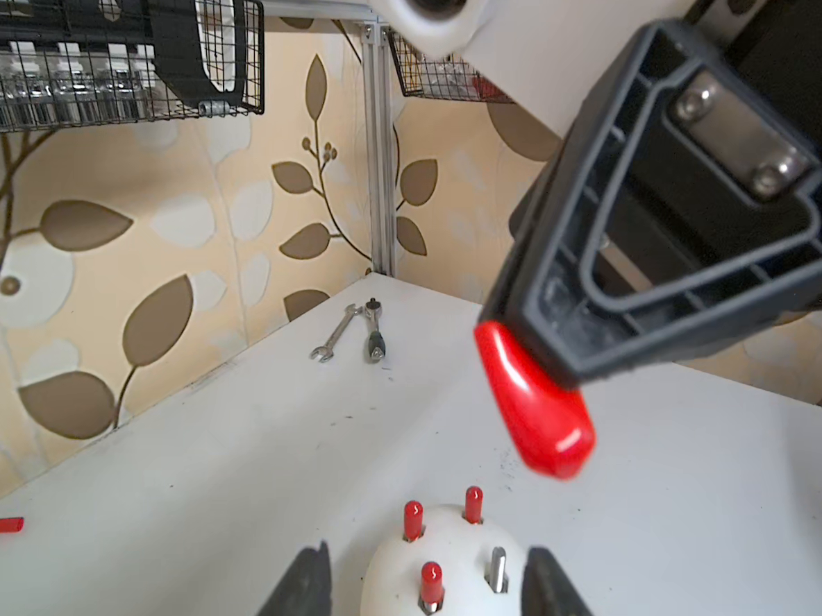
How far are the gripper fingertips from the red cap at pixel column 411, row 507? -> 204 mm
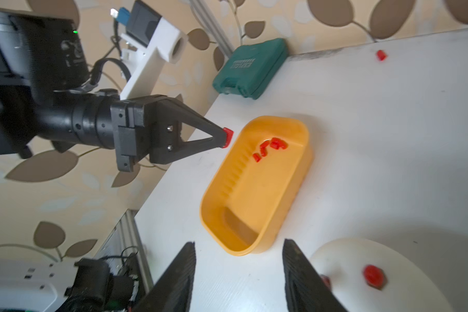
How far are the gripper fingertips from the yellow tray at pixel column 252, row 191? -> 291 mm
